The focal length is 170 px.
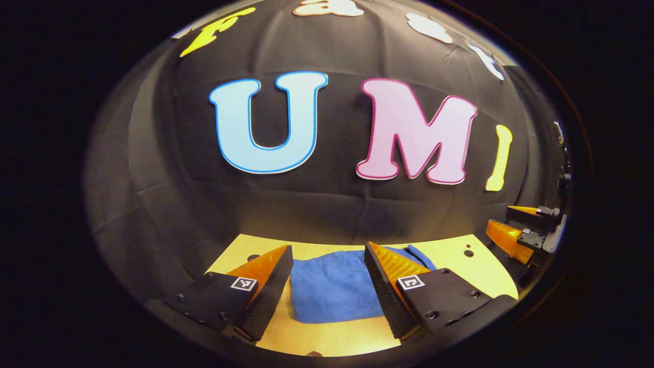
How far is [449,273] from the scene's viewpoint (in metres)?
0.07

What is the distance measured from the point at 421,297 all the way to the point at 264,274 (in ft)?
0.32

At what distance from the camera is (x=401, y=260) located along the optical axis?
4.07 inches

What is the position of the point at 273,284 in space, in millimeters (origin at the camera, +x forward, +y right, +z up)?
(90, -37, -76)

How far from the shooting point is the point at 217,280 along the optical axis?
0.07m

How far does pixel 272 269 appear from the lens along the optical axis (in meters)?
0.10

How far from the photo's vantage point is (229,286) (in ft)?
0.21

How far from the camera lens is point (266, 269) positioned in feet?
0.32

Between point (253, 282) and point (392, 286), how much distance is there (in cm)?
8.0

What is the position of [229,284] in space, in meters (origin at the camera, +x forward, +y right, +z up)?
(0.064, -0.055, -0.062)

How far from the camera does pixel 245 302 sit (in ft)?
0.17

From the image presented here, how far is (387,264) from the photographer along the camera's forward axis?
4.01 inches

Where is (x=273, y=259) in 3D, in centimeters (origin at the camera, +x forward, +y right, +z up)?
(11.4, -4.3, -6.4)

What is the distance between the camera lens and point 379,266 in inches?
3.99
